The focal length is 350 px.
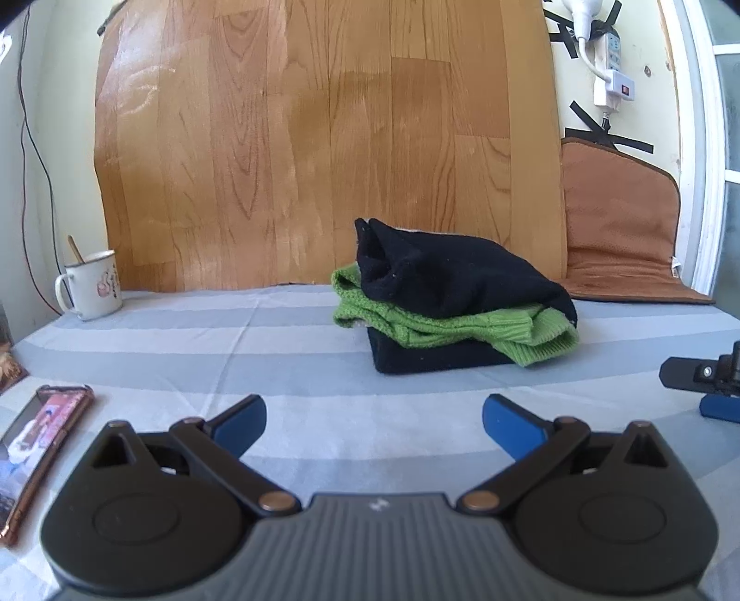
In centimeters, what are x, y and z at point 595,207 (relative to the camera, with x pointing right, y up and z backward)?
(34.6, 17.5, -45.0)

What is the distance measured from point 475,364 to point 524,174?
33.3 centimetres

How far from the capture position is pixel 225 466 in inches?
2.72

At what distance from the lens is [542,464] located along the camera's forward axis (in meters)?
0.069

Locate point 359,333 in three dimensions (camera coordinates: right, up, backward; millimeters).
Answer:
(-17, -15, -320)

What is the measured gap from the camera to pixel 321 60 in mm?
368

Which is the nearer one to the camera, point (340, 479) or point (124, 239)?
point (340, 479)

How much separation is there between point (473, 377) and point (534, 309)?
7.3 cm

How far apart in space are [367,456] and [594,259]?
490 mm

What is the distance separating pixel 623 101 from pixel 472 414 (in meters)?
0.598

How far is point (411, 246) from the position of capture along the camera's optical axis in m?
0.296

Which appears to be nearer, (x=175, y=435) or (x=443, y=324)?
(x=175, y=435)

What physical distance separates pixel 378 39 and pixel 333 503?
1.685 ft

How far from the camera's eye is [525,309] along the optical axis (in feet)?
0.839

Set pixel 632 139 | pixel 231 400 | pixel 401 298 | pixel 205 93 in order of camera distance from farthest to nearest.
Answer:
1. pixel 632 139
2. pixel 205 93
3. pixel 401 298
4. pixel 231 400

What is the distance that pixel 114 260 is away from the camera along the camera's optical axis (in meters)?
0.385

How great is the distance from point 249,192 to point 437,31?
1.175 feet

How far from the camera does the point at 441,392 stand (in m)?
0.232

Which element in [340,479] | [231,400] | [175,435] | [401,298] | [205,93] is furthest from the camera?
[205,93]

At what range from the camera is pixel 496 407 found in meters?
0.122

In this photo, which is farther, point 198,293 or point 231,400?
point 198,293

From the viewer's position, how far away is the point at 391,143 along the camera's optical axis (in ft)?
1.403

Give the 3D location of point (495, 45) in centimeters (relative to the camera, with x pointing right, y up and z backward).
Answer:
(17.1, 39.7, -36.6)
